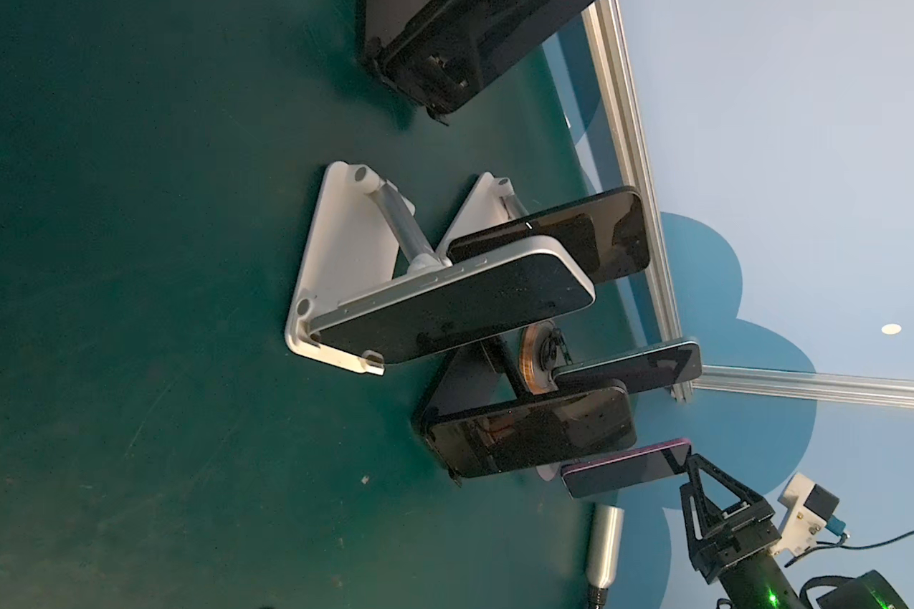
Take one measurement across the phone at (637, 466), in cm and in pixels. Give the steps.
Actual size: about 14.2 cm
Edge pixels: (566, 484), (690, 454)
Size in the image = sqrt((690 - 566)^2 + (484 - 454)^2) = 128 px
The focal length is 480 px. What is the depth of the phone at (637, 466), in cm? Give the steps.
Depth = focal length * actual size / size in the image = 480 * 14.2 / 128 = 53.2 cm
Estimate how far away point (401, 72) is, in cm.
29.6
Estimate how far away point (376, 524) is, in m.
0.337
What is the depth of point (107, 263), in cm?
19.3
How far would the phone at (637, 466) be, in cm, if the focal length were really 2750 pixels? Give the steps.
Depth = focal length * actual size / size in the image = 2750 * 14.2 / 128 = 305.1 cm
